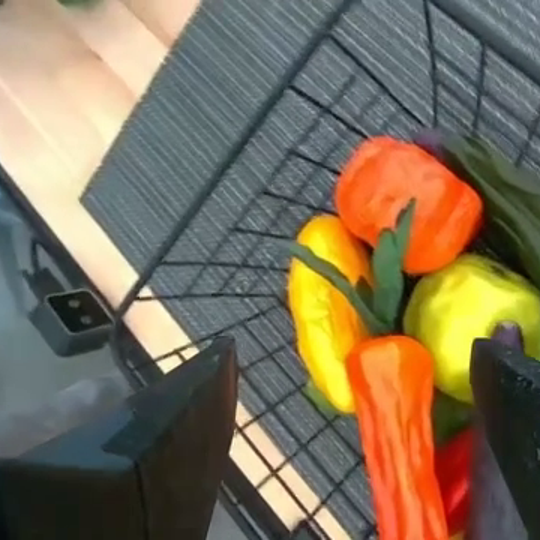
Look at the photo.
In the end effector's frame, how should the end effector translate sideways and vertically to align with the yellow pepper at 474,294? right by 2.6 inches; down by 1.4 inches
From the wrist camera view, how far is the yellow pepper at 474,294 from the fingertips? around 5.4 inches
